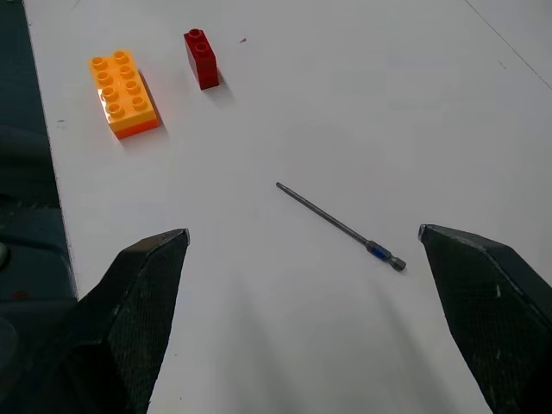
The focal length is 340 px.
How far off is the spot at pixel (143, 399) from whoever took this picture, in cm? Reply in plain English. The z-distance from the camera to the spot at pixel (143, 399) is 6.8cm.
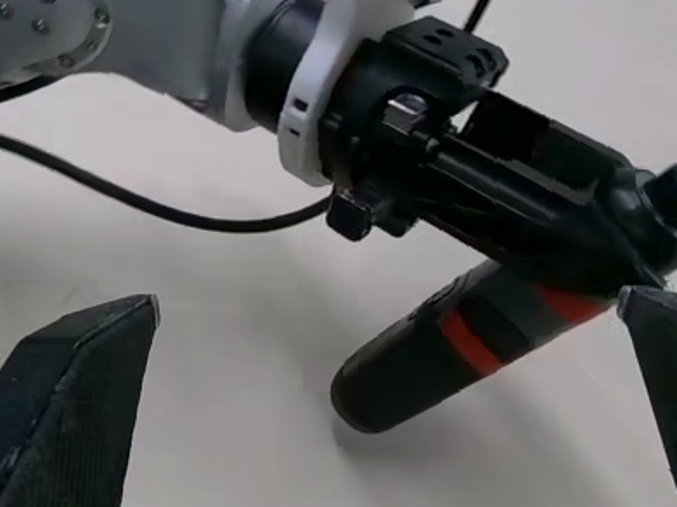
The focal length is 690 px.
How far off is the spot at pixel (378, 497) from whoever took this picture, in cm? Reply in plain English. The z-distance from the camera to the spot at pixel (378, 497) is 28.6cm.
